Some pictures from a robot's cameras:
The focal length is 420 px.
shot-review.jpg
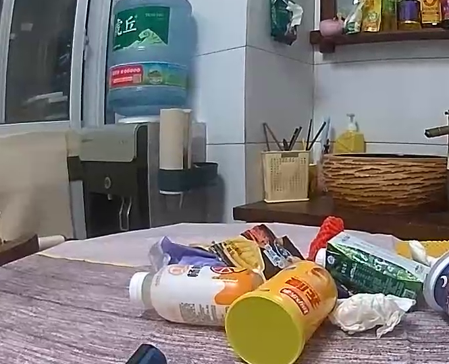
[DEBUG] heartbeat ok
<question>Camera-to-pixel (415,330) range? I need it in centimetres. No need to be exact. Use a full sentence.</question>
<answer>The depth of pixel (415,330) is 37 cm.</answer>
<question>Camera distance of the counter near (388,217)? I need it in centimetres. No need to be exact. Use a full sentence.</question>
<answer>In this image, the depth of the counter near (388,217) is roughly 93 cm.</answer>
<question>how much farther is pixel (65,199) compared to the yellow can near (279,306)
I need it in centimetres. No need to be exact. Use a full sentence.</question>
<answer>Pixel (65,199) is farther from the camera than the yellow can near (279,306) by 101 cm.</answer>
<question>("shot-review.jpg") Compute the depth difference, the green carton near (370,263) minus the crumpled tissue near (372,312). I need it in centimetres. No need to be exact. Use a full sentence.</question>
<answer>With the crumpled tissue near (372,312) set to zero depth, the green carton near (370,263) sits at 8 cm.</answer>
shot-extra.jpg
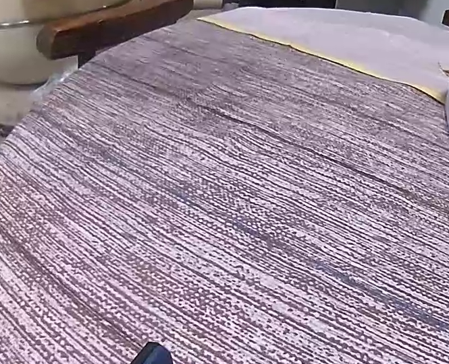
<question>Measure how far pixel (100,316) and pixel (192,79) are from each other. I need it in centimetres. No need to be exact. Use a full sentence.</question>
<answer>The 3D distance between pixel (100,316) and pixel (192,79) comes to 23 cm.</answer>
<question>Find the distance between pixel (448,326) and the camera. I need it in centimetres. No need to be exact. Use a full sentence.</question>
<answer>The estimated depth of pixel (448,326) from the camera is 16 cm.</answer>
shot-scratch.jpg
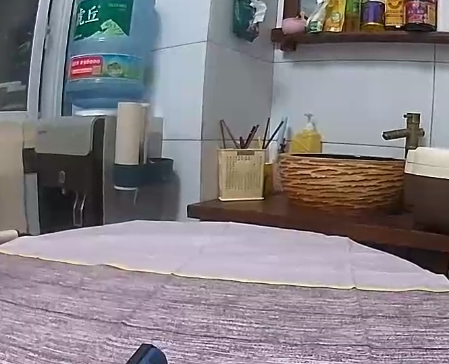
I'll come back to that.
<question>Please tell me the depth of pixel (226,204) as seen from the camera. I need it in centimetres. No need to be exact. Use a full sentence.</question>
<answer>The distance from the camera to pixel (226,204) is 119 cm.</answer>
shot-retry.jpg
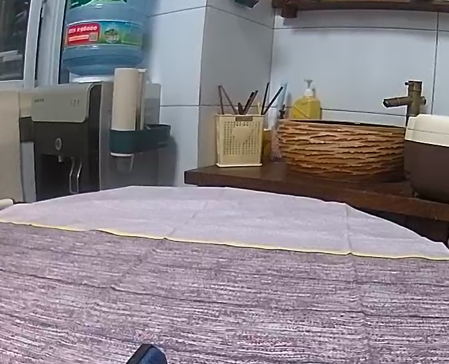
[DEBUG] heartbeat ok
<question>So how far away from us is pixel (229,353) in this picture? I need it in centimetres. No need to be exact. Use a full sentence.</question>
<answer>From where the picture was taken, pixel (229,353) is about 30 cm away.</answer>
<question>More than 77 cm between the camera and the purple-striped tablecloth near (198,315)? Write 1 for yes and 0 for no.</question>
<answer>0</answer>
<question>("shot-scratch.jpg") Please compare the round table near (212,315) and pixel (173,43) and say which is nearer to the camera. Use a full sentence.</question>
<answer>Weighing the round table near (212,315) against pixel (173,43) for camera distance, the nearer is the round table near (212,315).</answer>
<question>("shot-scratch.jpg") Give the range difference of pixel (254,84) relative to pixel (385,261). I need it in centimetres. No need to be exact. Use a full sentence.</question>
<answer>The difference in camera distance, pixel (254,84) minus pixel (385,261), is 80 cm.</answer>
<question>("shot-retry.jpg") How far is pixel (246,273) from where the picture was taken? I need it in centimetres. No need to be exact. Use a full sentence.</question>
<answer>The depth of pixel (246,273) is 45 cm.</answer>
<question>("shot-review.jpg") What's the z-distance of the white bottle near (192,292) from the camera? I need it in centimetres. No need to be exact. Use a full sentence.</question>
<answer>Along the camera's viewing axis, the white bottle near (192,292) is 40 cm out.</answer>
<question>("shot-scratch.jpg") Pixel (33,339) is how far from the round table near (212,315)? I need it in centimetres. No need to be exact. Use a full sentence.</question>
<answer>Going straight from the round table near (212,315) to pixel (33,339) covers 20 cm.</answer>
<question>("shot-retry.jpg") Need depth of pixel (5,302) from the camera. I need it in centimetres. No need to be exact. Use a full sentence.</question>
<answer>The z-distance from the camera to pixel (5,302) is 37 cm.</answer>
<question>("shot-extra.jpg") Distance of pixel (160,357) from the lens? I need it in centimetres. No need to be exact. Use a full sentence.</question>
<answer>The photo places pixel (160,357) at a depth of 11 cm.</answer>
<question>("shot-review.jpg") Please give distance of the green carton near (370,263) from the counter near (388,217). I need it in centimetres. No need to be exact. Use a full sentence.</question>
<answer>From the green carton near (370,263) to the counter near (388,217) it is 54 cm.</answer>
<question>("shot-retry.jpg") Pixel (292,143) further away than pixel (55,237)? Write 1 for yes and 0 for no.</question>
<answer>1</answer>
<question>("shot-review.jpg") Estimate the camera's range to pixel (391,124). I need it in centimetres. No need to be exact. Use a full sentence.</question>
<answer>The estimated depth of pixel (391,124) from the camera is 133 cm.</answer>
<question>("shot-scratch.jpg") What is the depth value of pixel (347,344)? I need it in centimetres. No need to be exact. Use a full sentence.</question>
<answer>The z-distance from the camera to pixel (347,344) is 36 cm.</answer>
